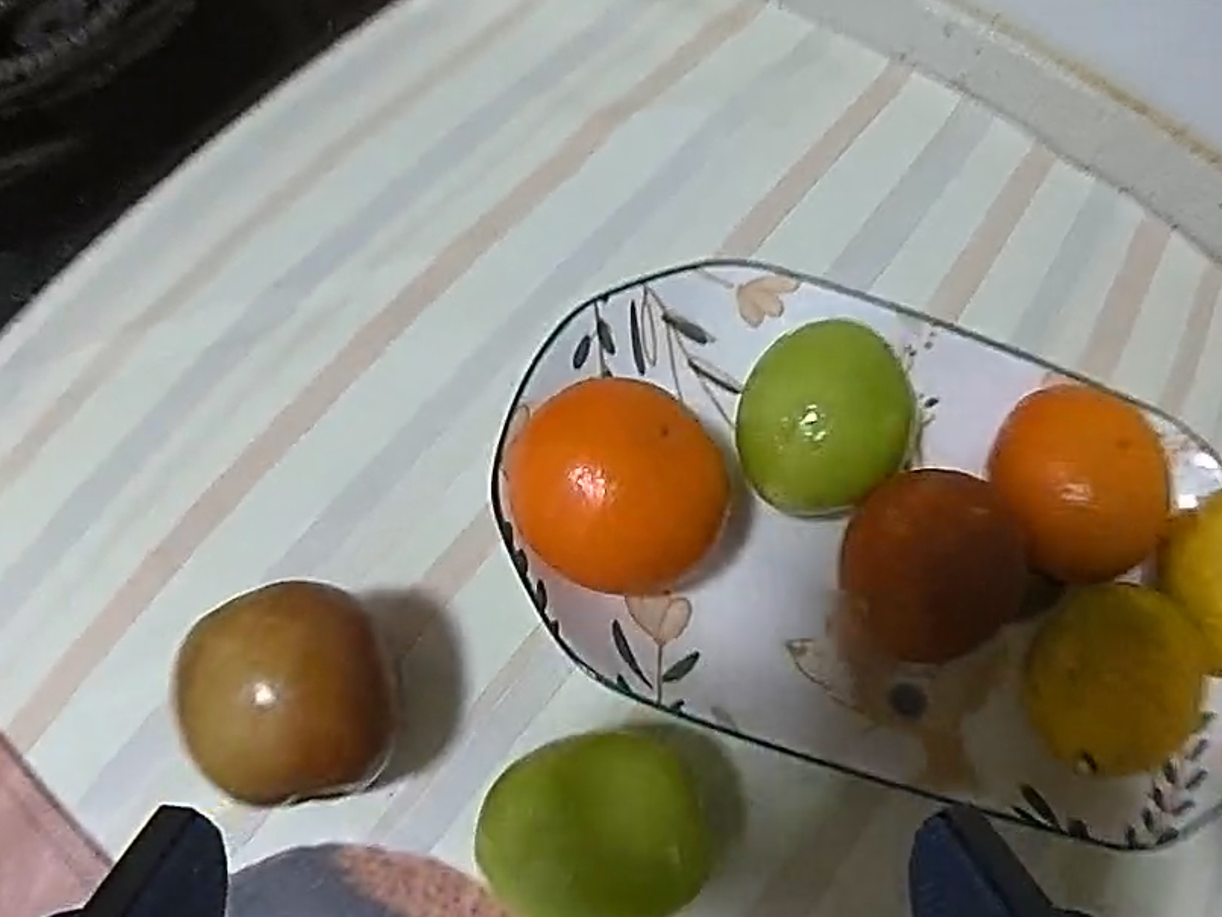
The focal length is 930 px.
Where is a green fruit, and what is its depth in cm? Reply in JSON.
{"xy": [595, 832], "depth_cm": 21.9}
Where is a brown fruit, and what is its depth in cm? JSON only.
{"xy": [282, 688], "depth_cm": 22.4}
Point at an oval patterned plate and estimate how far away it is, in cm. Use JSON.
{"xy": [746, 647], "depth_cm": 27.7}
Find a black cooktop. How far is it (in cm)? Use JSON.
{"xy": [12, 46], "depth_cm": 39.2}
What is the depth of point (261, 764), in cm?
22.5
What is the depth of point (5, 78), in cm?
36.4
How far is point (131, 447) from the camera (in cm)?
31.7
